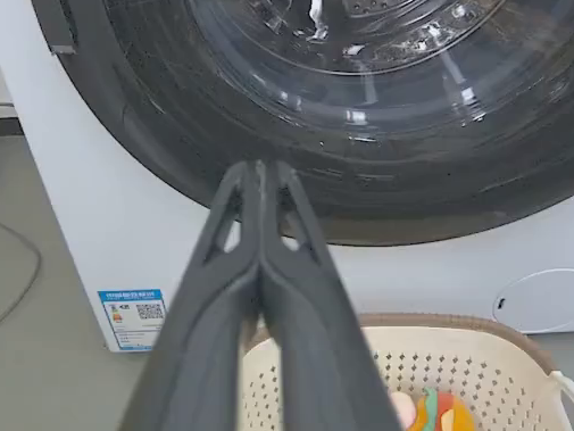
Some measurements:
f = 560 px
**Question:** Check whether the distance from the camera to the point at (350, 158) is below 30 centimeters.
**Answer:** no

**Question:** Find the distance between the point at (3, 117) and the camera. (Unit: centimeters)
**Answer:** about 104.2 centimeters

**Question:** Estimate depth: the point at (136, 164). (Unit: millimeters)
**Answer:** about 485 millimeters

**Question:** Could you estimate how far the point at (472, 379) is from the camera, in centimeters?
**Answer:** about 57.0 centimeters

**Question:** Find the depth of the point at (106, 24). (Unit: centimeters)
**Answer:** about 37.0 centimeters

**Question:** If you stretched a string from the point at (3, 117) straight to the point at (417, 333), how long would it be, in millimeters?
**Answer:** about 884 millimeters

